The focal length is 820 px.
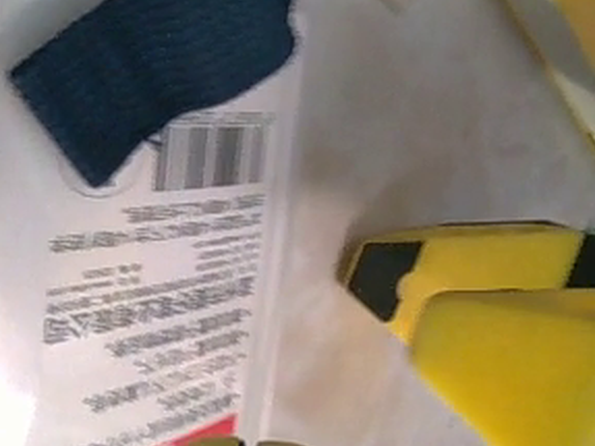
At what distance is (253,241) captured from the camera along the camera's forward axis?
0.179 m

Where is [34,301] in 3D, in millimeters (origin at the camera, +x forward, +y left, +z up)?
(137, 45, -13)

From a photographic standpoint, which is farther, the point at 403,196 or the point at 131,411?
the point at 403,196

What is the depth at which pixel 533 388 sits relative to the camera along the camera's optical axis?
0.138 m

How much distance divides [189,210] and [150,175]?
13mm

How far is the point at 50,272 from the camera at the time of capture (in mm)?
138

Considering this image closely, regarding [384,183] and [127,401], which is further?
[384,183]

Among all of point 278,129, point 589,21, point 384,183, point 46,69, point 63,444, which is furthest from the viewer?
point 589,21

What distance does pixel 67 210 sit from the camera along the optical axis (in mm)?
137

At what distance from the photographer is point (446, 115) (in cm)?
23.9

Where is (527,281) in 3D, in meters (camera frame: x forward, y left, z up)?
(0.219, -0.060, -0.015)

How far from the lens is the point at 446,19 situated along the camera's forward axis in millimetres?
227

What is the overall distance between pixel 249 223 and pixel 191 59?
2.05 inches

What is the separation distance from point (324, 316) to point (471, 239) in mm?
43

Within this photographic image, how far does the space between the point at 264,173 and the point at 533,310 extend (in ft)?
0.209

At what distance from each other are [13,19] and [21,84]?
0.035 ft

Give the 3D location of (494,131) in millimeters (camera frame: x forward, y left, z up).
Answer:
(265, -63, 29)

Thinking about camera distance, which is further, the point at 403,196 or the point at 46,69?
the point at 403,196

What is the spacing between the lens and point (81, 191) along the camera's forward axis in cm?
13.8

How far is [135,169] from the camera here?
0.146m

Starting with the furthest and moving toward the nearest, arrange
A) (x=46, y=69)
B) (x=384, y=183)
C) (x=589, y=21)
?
1. (x=589, y=21)
2. (x=384, y=183)
3. (x=46, y=69)

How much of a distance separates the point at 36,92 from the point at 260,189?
0.063 metres

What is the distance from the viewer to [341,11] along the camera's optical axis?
19.1 centimetres
